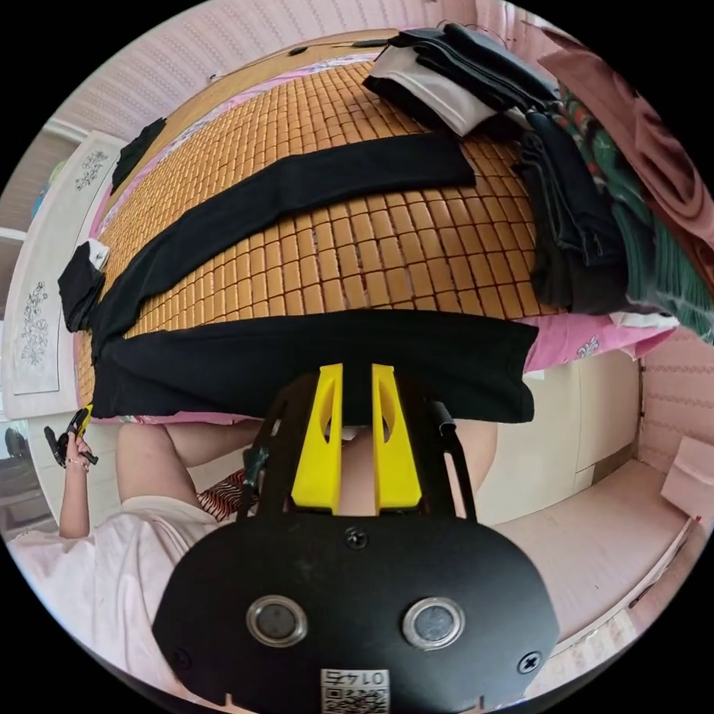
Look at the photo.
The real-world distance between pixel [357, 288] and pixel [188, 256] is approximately 30.2 cm.
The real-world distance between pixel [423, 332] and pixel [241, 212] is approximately 30.7 cm.
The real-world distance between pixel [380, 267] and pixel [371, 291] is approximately 2.8 cm.
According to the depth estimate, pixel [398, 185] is 21.6 cm from the camera.
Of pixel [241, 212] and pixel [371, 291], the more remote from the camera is pixel [241, 212].
